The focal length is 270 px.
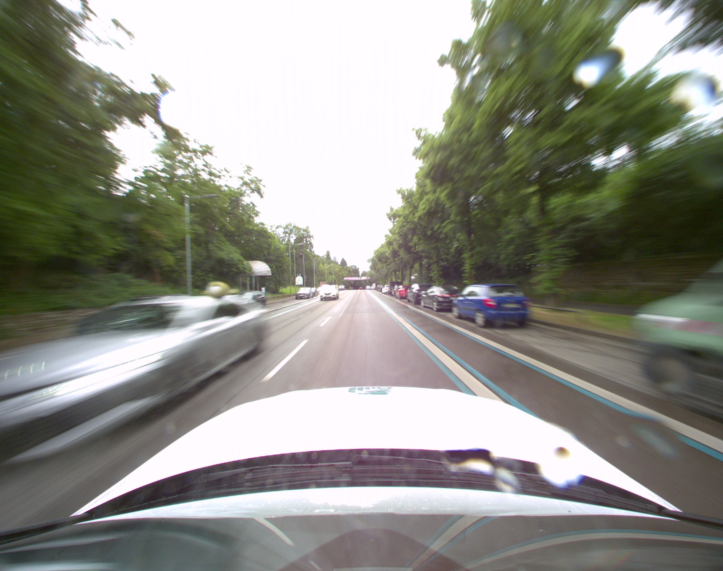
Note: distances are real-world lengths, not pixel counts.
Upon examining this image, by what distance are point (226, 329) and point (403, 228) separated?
2132cm

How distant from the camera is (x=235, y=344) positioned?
5.07 meters

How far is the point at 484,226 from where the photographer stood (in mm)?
17252

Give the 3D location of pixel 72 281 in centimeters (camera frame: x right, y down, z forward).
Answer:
(-1536, -15, 1414)

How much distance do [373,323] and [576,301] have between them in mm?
11173

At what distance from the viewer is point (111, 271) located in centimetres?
1918

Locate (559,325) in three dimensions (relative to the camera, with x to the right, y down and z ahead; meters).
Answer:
(6.01, 1.28, 8.44)

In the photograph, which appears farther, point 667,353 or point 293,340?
point 293,340

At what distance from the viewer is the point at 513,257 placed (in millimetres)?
22059

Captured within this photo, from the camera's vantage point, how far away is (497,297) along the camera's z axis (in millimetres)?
8970

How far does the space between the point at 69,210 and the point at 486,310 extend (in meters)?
12.4

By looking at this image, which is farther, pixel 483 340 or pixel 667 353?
pixel 483 340

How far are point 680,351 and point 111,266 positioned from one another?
26.9 meters

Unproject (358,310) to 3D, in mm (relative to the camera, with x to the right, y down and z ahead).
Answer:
(-491, 1621, 16780)

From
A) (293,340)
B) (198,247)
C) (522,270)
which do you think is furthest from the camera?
(198,247)

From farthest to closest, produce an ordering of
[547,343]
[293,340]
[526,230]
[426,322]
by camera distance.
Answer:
[526,230] > [426,322] > [293,340] > [547,343]

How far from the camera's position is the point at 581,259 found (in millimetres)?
17001

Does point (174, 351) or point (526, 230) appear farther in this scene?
point (526, 230)

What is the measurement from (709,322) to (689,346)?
639 mm

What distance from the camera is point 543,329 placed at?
8640 millimetres

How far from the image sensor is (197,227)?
22262 mm

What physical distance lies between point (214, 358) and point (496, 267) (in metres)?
25.7

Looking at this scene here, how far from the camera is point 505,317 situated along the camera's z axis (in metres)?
8.83
